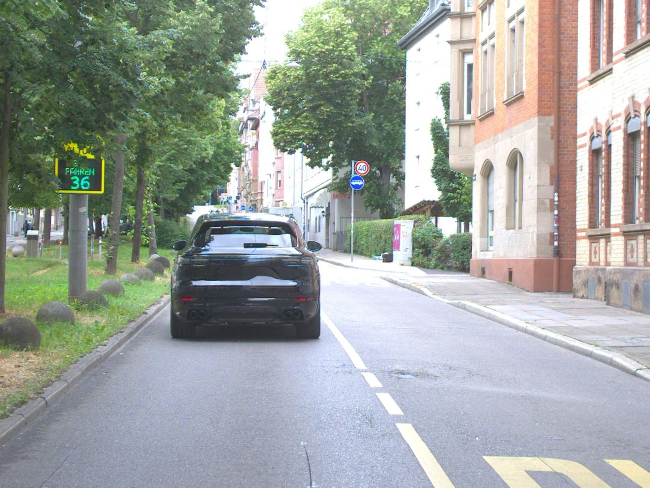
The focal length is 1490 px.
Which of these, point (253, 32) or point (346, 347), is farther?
point (253, 32)

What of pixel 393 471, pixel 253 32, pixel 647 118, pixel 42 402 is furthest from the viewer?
pixel 253 32

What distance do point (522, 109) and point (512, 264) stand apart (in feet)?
13.4

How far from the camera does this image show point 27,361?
1463 centimetres

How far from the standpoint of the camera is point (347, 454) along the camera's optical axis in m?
9.98

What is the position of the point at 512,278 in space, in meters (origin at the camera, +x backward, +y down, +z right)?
(-39.20, 0.90, 4.91)

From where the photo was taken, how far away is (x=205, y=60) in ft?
112

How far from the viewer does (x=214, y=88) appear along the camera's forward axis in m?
38.6

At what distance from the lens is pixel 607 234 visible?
3000 cm

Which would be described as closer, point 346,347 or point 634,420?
point 634,420

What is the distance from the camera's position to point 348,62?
7873 centimetres

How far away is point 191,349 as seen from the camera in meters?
17.9

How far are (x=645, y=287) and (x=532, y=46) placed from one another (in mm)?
13267

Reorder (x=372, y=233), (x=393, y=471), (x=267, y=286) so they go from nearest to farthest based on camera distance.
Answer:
(x=393, y=471) → (x=267, y=286) → (x=372, y=233)

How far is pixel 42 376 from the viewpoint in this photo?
44.3 ft

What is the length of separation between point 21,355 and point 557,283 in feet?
70.2

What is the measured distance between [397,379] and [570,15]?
21.9 meters

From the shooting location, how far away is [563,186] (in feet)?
115

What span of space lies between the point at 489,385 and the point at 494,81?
29.2 m

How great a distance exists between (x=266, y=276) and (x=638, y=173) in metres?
10.5

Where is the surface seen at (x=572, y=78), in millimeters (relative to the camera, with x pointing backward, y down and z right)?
(-34927, -3831, 5789)

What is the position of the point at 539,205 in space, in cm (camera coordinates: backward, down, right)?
(-3618, -92, 519)
